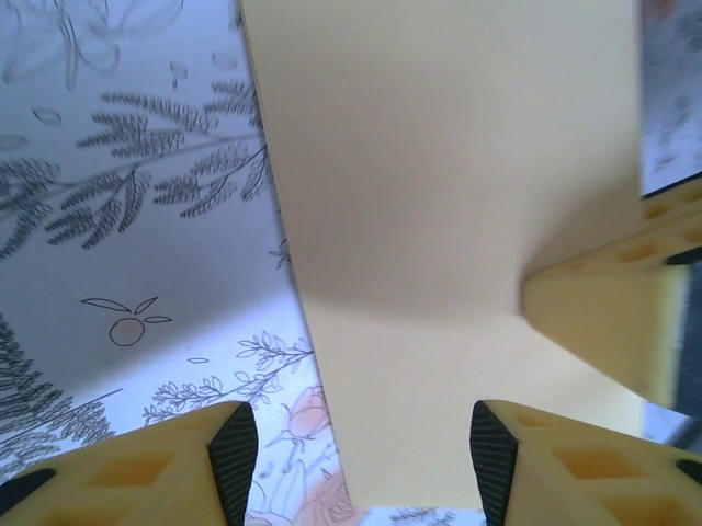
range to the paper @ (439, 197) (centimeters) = 12
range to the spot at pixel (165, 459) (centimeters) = 7
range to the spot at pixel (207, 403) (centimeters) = 13
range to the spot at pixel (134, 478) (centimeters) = 7
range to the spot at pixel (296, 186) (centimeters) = 13
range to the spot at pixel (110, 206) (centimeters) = 11
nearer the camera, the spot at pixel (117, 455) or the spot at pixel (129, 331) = spot at pixel (117, 455)
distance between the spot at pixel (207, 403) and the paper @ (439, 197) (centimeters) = 9
